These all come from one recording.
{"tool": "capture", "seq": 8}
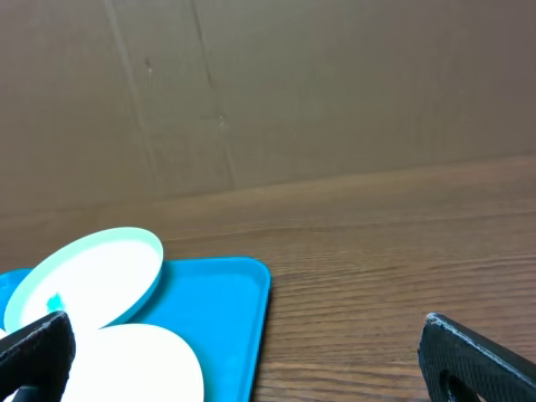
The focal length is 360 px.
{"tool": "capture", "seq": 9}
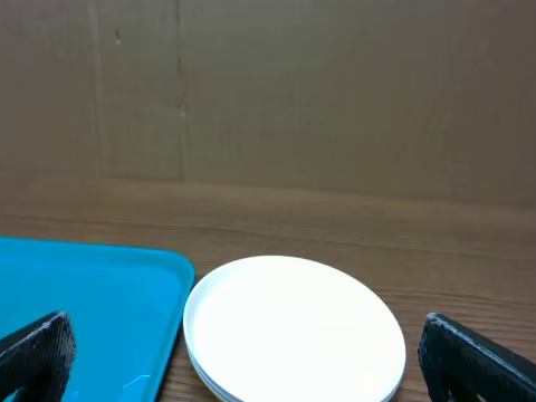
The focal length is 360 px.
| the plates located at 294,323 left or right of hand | right |
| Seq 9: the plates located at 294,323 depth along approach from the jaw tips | 8 in |
